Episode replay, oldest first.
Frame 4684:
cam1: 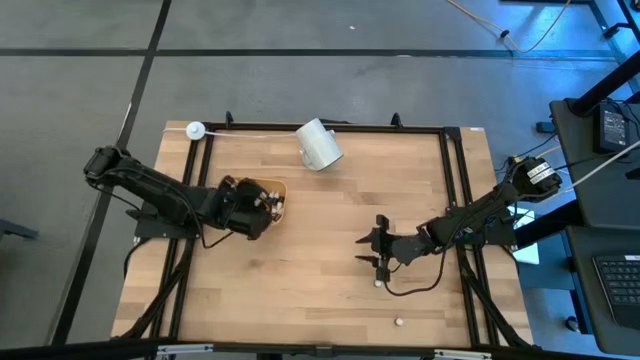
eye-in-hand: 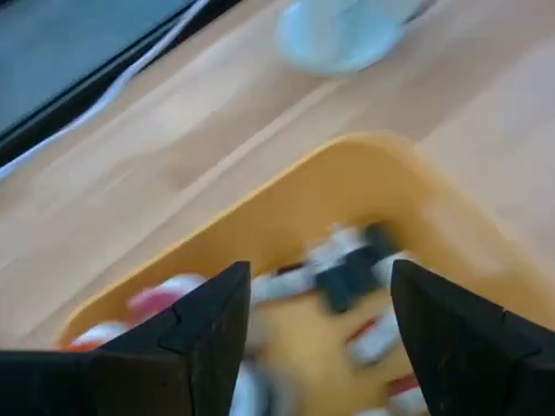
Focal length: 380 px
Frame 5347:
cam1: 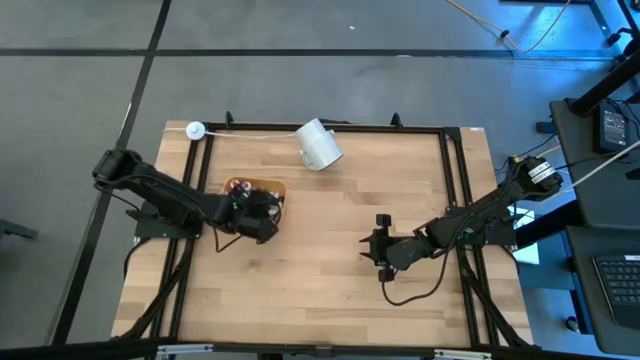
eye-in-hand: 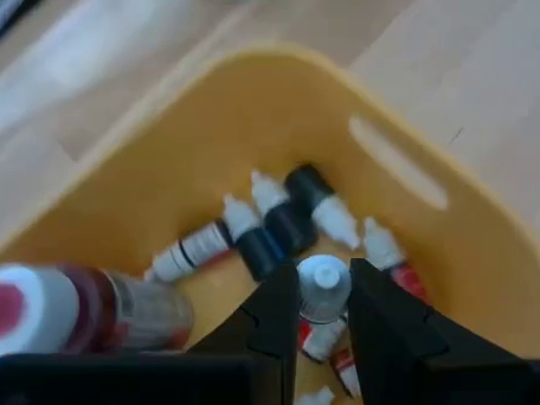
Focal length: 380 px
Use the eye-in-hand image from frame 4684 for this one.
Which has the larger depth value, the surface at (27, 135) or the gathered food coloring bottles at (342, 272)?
the surface at (27, 135)
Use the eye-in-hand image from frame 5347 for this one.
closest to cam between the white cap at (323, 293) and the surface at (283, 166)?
the white cap at (323, 293)
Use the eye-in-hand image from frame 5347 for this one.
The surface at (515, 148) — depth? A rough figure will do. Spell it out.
twenty centimetres
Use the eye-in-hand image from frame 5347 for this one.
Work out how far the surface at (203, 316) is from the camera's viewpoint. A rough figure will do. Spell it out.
nineteen centimetres
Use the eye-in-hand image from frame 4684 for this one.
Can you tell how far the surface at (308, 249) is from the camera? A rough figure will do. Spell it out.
twenty-five centimetres
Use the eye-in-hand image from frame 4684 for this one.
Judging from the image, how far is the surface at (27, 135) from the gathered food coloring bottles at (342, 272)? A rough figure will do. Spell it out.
thirty-one centimetres
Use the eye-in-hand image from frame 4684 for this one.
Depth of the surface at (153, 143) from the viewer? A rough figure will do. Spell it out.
thirty-two centimetres
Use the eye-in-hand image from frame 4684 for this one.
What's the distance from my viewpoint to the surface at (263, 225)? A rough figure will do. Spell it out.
twenty-one centimetres
